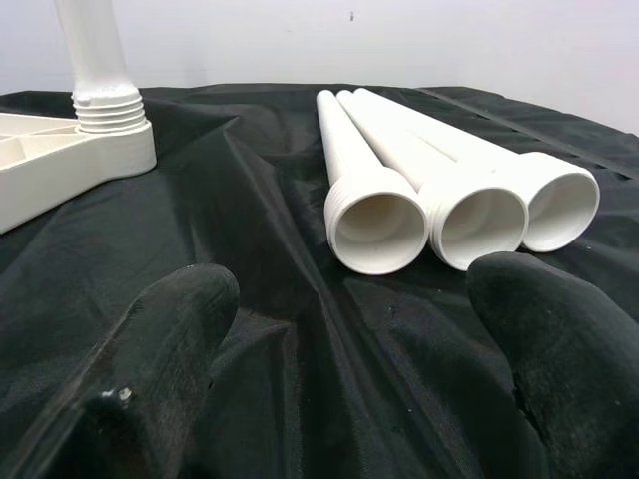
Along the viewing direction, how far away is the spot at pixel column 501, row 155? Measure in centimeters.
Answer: Approximately 21.7 centimeters.
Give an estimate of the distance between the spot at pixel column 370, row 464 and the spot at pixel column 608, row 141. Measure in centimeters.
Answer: Approximately 38.0 centimeters.
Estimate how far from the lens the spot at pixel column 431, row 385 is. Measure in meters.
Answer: Approximately 0.130 meters.
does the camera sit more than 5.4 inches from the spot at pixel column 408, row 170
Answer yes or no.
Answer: Yes.
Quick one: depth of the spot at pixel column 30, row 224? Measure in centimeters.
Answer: Approximately 25.0 centimeters.
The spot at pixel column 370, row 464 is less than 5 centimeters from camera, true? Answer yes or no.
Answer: No.
